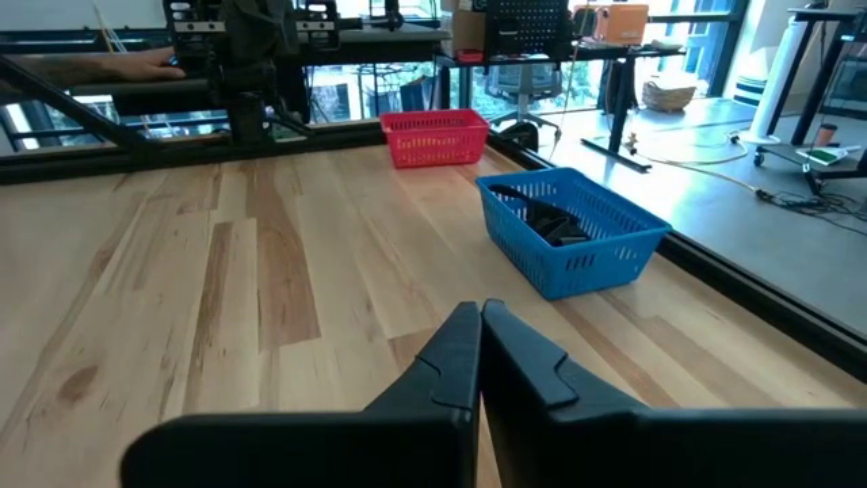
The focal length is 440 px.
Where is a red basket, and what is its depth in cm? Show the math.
Location: (438, 137)
Endpoints: (387, 141), (485, 136)
Size in pixels = sqrt((485 - 387)^2 + (141 - 136)^2) = 98 px
True size ≈ 13.7 cm
Distance from the camera = focal length * true size / size in pixels = 440 * 13.7 / 98 = 61.5 cm
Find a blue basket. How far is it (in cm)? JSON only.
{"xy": [600, 263], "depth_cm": 34.1}
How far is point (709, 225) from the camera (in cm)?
230.4
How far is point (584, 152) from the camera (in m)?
3.359
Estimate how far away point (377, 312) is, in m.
0.345
